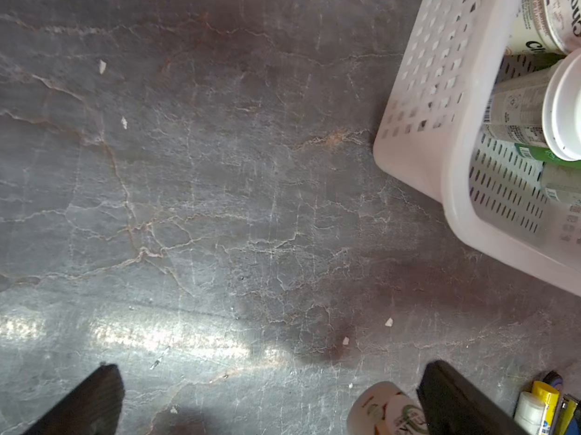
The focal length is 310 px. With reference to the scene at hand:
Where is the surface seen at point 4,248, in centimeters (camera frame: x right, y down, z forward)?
(-15.2, 1.5, 15.8)

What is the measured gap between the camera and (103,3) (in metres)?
0.156

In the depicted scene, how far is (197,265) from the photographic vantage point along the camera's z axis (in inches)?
8.16

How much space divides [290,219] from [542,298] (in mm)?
373

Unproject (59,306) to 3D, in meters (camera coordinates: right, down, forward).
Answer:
(-0.133, 0.048, 0.175)

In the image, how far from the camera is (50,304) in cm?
17.3

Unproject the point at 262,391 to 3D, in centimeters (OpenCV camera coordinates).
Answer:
(-2.3, 12.6, 25.1)

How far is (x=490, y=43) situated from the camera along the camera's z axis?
14.0 centimetres

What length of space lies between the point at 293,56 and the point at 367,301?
197 mm

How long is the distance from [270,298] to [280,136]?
0.367 feet

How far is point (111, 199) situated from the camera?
0.176m

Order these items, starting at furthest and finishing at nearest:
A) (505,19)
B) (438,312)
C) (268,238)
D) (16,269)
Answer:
(438,312)
(268,238)
(16,269)
(505,19)

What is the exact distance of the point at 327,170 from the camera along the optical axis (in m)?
0.238

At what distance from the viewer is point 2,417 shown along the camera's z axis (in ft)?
0.568

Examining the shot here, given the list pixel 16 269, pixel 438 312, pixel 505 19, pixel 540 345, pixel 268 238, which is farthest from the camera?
pixel 540 345

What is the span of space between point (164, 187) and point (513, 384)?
47.8cm

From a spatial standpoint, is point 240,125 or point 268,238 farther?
point 268,238

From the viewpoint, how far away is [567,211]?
37.2 centimetres

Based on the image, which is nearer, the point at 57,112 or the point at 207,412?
the point at 57,112

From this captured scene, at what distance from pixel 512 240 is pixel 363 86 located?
0.137 m

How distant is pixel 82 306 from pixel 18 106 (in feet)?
0.355

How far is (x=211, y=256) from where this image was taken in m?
0.210

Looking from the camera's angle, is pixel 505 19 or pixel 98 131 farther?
pixel 98 131
